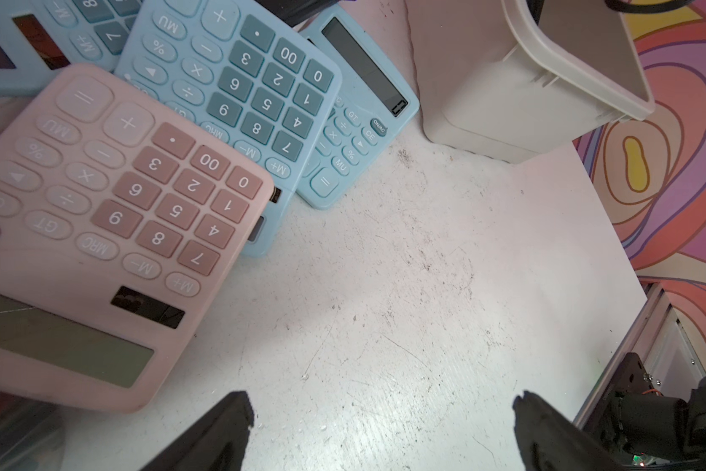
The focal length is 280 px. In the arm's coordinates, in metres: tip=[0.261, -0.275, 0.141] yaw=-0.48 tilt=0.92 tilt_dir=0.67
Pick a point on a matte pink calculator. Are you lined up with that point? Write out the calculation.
Matte pink calculator: at (105, 220)
Going straight down, the gripper lands at: (295, 382)
Gap right in the image ≈ -0.114 m
Gap up in the image ≈ 0.080 m
Image right, in the arm's axes = (cos(yaw), sin(yaw)) = (cos(-0.48), sin(-0.48)) = (0.887, -0.462)
Image up, in the arm's axes = (-sin(yaw), cos(yaw)) = (0.462, 0.887)
Move = gap right * image right + gap up * image up = -0.114 * (0.887, -0.462) + 0.080 * (0.462, 0.887) = (-0.064, 0.124) m
Goal = tip + move = (0.261, -0.275) + (-0.064, 0.124) = (0.197, -0.151) m
Length of the move = sqrt((-0.064)^2 + 0.124^2) = 0.140 m
Lined up (within 0.02 m)? 0.140 >= 0.02, so no
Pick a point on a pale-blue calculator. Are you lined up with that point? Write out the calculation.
Pale-blue calculator: at (368, 114)
Going straight down, the gripper lands at: (295, 382)
Gap right in the image ≈ 0.041 m
Gap up in the image ≈ 0.215 m
Image right, in the arm's axes = (cos(yaw), sin(yaw)) = (cos(-0.48), sin(-0.48)) = (0.887, -0.462)
Image up, in the arm's axes = (-sin(yaw), cos(yaw)) = (0.462, 0.887)
Move = gap right * image right + gap up * image up = 0.041 * (0.887, -0.462) + 0.215 * (0.462, 0.887) = (0.136, 0.172) m
Goal = tip + move = (0.261, -0.275) + (0.136, 0.172) = (0.397, -0.103) m
Length of the move = sqrt(0.136^2 + 0.172^2) = 0.219 m
Lined up (within 0.02 m)? 0.219 >= 0.02, so no
